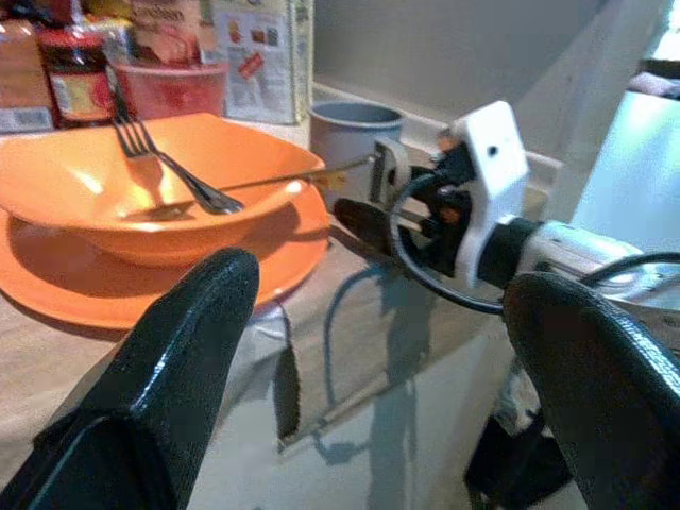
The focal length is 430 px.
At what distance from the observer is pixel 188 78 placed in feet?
1.502

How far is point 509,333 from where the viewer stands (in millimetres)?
103

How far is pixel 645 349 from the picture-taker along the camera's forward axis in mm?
67

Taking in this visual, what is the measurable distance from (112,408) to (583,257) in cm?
25.0

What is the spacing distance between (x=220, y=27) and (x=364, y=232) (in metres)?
0.385

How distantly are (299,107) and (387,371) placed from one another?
38.2 cm

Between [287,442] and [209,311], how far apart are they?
12.83 inches

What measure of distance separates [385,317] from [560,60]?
0.307 metres

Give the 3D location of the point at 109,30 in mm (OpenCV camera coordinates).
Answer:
(-270, -258, 495)

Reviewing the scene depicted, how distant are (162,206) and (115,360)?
286 millimetres

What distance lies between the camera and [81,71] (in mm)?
452

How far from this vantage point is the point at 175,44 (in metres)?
0.456

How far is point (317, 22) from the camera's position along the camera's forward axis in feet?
2.155

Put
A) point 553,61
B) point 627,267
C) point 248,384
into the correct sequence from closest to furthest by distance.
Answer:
point 627,267, point 248,384, point 553,61

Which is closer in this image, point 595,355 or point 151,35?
point 595,355

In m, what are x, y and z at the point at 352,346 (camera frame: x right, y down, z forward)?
(0.006, 0.069, 0.320)

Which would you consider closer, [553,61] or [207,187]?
[207,187]

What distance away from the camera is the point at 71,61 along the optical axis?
0.446 metres

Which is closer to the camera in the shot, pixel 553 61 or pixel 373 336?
pixel 373 336

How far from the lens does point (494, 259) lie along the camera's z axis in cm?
27.6

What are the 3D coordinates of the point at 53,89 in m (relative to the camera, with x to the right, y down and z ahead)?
(-0.316, -0.179, 0.467)

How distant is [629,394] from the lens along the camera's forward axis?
0.212 ft

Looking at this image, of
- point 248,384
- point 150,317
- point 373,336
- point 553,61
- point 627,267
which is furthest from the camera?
point 553,61
